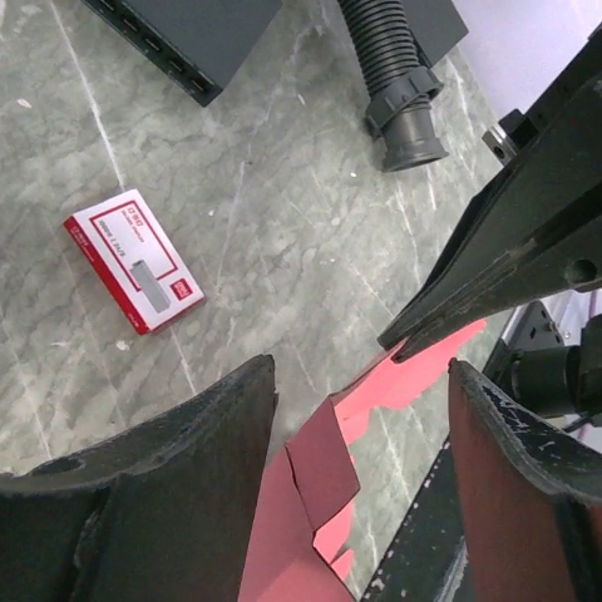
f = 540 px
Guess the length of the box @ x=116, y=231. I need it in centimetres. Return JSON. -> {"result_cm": 6.8}
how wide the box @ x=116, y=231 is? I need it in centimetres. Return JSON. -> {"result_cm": 4.0}
